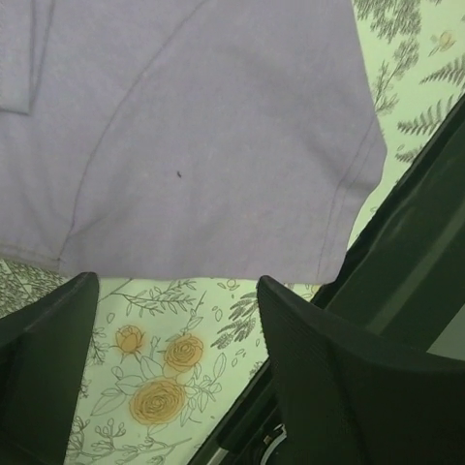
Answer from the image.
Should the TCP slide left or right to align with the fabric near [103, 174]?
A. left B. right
A.

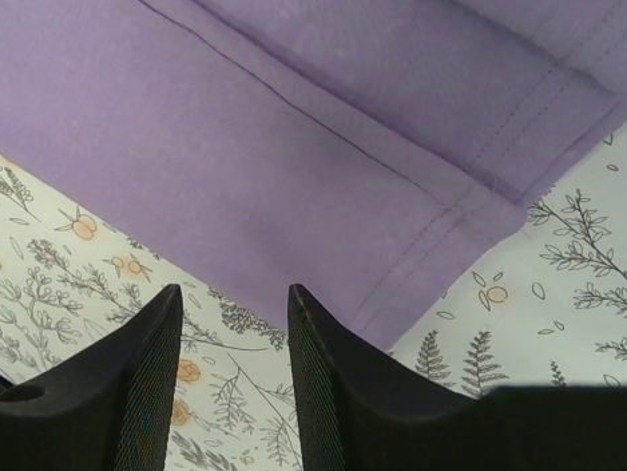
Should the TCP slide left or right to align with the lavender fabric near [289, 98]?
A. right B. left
A.

